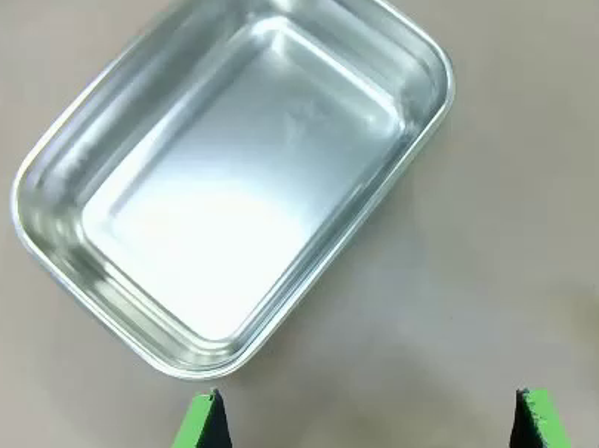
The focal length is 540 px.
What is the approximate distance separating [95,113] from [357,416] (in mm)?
190

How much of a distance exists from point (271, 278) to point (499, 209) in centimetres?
12.6

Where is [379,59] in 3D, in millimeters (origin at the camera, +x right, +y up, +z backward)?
(41, 87, -272)

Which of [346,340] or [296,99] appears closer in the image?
[346,340]

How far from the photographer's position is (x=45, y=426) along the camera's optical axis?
24.1 cm

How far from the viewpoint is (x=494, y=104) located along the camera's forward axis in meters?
0.28

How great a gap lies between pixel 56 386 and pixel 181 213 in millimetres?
110

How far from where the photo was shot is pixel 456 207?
27.1 cm

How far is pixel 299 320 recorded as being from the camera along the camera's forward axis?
257 millimetres

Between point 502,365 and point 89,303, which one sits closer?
point 89,303

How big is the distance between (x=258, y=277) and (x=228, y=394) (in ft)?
0.19

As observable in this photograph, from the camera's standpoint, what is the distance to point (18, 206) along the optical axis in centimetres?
20.7

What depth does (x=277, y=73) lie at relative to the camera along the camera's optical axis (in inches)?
11.13

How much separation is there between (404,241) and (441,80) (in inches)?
3.27

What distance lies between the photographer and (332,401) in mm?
249

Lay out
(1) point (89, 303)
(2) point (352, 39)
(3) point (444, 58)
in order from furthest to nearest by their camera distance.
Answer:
(2) point (352, 39) > (3) point (444, 58) > (1) point (89, 303)

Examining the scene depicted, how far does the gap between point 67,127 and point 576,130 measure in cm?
27.4

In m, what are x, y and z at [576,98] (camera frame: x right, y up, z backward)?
(0.166, 0.078, -0.289)

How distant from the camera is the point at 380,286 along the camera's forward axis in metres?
0.26

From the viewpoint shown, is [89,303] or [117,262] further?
[117,262]

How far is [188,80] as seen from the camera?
278 mm

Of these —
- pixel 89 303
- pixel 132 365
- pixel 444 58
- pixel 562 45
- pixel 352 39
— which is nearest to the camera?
pixel 89 303

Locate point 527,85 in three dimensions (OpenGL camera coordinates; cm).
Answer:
(13.3, 8.3, -28.9)
